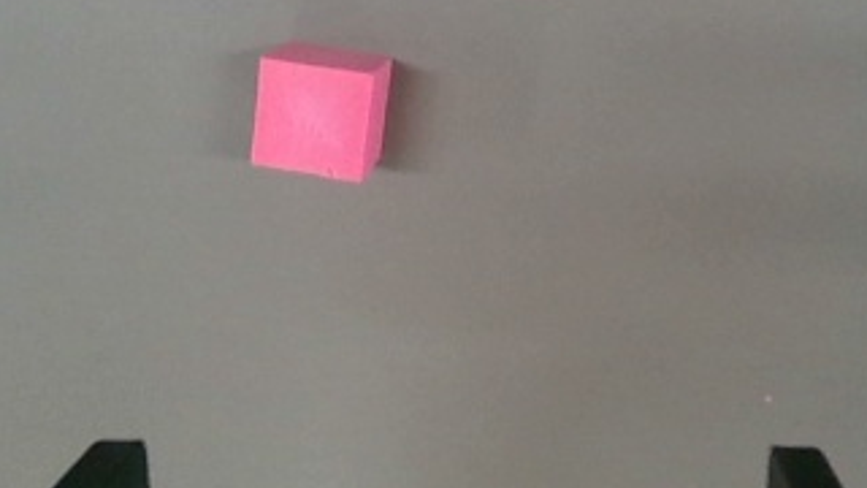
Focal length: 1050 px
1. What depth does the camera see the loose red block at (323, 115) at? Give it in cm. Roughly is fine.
around 56 cm
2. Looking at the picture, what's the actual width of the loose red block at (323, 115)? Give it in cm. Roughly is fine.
around 7 cm
